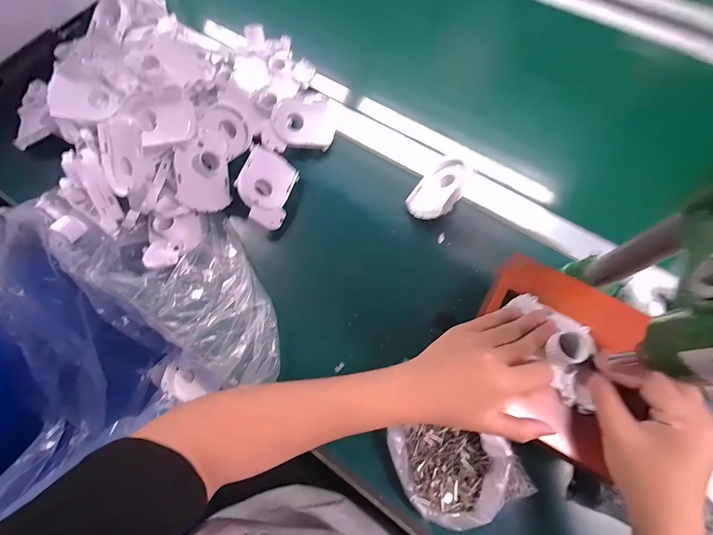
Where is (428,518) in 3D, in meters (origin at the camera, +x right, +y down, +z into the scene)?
(0.065, 0.225, 0.300)

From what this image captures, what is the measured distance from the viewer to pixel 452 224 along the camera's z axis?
0.424 m

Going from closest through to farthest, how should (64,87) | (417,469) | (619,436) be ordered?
(619,436) → (417,469) → (64,87)

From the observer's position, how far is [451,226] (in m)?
0.424

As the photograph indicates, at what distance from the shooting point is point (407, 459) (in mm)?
314

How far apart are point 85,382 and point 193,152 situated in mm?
550

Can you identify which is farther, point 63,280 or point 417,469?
point 63,280

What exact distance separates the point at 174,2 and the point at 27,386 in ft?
3.982

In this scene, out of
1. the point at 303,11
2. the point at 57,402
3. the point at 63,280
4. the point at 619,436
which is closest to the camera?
the point at 619,436

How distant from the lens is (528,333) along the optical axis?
29.5 centimetres

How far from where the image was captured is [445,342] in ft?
0.955

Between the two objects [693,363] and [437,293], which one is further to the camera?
[437,293]

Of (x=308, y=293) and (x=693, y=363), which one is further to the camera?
(x=308, y=293)

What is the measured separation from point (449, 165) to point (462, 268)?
0.135m

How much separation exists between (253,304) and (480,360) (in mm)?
254

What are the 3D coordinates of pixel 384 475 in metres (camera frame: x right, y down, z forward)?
(0.027, 0.204, 0.329)

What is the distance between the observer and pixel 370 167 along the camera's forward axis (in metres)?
0.464

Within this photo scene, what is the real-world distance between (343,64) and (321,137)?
1365 mm

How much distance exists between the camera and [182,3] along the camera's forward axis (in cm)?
112.2

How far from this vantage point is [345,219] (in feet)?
1.450

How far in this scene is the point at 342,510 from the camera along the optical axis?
0.402 metres

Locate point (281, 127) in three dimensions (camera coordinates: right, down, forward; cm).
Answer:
(-10.2, -19.1, 45.6)

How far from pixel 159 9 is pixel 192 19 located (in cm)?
82.4
